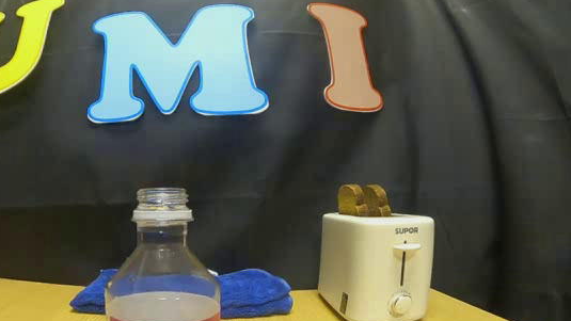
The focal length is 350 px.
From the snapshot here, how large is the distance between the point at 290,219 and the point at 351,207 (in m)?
0.156

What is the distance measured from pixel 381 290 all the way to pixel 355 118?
0.397m

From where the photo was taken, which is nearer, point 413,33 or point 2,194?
point 2,194

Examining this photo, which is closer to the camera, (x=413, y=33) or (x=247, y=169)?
(x=247, y=169)

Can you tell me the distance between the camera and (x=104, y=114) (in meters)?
0.559

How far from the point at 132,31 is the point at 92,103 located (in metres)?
0.197

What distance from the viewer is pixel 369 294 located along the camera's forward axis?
39.1cm

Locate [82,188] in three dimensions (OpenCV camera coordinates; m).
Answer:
(-0.359, 0.049, 0.530)

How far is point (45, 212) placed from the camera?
0.505 metres

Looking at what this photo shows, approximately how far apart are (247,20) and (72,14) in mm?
379

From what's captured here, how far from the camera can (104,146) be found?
0.551m

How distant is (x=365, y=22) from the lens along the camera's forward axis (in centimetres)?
74.1

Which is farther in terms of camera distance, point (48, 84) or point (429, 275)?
point (48, 84)

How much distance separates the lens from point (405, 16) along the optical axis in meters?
0.781

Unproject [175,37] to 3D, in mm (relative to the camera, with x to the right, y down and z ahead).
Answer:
(-196, -286, 624)

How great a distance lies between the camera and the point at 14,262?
1.558ft

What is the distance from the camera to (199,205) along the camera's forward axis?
0.580 metres

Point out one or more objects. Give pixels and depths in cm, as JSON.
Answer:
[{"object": "white toaster", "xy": [376, 266], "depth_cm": 39.6}, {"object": "folded blue cloth", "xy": [255, 290], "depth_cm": 47.7}]
